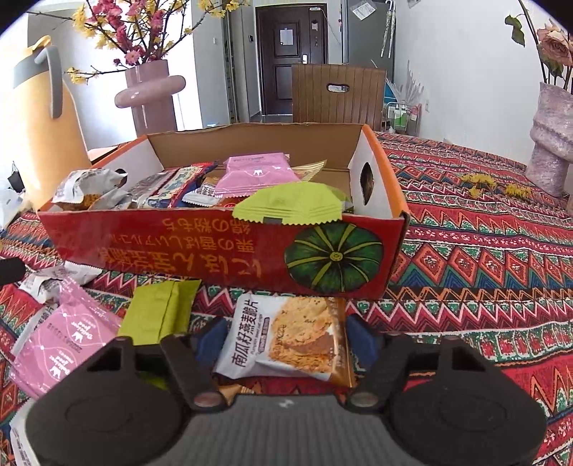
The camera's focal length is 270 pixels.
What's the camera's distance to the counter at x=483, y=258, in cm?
20.8
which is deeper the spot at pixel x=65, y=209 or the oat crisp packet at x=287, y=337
spot at pixel x=65, y=209
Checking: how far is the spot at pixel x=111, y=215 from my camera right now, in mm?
158
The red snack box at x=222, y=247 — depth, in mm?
165
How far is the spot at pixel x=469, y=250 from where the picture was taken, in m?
0.218
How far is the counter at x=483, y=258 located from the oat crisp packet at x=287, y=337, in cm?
21.4
